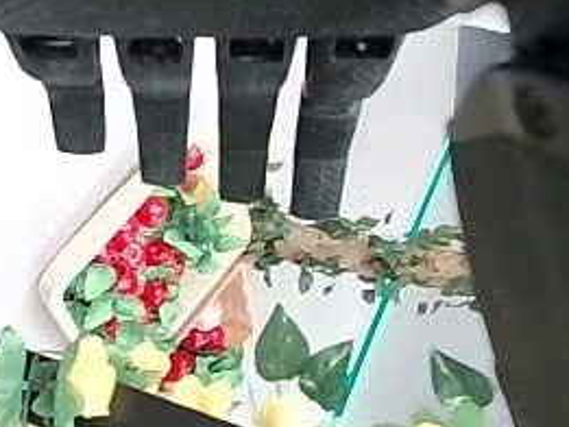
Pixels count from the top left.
In the actual world, the spot at pixel (190, 301) is how far from the spot at pixel (3, 247)? In mm, please. Use a full sentence. distance from the spot at pixel (190, 301) to the spot at pixel (3, 247) is roughly 335 mm
In the actual world, the spot at pixel (140, 127) is how far from the spot at pixel (264, 118)? In mm, please. Use a full sentence. distance from the spot at pixel (140, 127) to the spot at pixel (264, 118) is roughly 32 mm
In the actual world, the spot at pixel (557, 360) is how far from the spot at pixel (35, 5)? In mm, please. Use a full sentence. distance from the spot at pixel (557, 360) to the spot at pixel (35, 5) is roughly 72 mm
How much distance separates the camera from the spot at pixel (140, 127)? In mm, please. Use a full sentence. The distance between the camera and the spot at pixel (140, 127) comes out to 146 mm.
Check: the spot at pixel (3, 247) nearer than 650 mm to camera? No.
Estimate depth: the spot at pixel (557, 360). In mm, please. Use a full sentence. From the viewpoint of this photo, the spot at pixel (557, 360) is 80 mm away.
